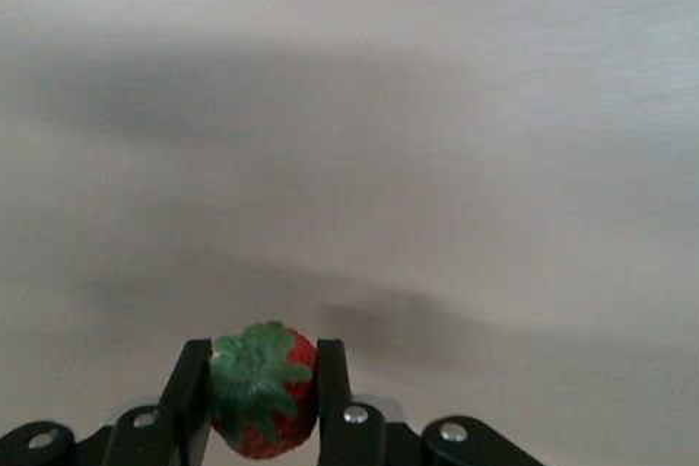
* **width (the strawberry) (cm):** 2.5
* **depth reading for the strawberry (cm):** 13.2
